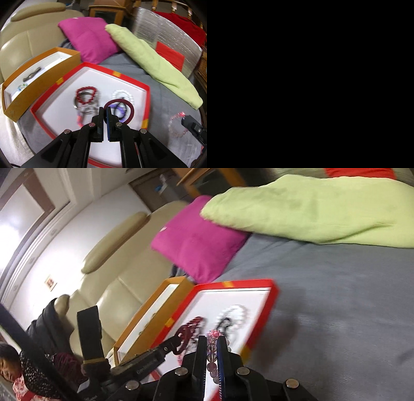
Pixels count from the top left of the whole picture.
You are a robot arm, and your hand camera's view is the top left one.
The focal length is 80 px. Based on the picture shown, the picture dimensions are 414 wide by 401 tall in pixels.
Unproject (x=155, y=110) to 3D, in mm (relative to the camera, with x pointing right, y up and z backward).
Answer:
(186, -78, -229)

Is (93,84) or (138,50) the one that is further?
(138,50)

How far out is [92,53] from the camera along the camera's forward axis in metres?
0.328

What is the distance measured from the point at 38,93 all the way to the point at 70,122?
14.3 centimetres

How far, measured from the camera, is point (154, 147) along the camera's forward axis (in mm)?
44

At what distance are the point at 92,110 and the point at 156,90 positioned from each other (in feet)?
0.982

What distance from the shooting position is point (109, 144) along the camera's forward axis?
0.460 feet

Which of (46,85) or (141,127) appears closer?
(141,127)

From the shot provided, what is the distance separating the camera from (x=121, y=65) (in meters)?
0.356

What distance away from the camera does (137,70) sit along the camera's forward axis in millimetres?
377

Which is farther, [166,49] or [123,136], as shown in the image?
[166,49]

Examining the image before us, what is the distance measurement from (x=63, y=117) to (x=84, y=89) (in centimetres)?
9.7

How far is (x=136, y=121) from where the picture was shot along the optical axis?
182 millimetres

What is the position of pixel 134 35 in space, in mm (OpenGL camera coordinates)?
(387, 663, -760)

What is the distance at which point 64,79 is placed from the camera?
231mm

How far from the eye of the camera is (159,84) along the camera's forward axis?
1.155 ft

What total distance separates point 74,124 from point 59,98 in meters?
0.090
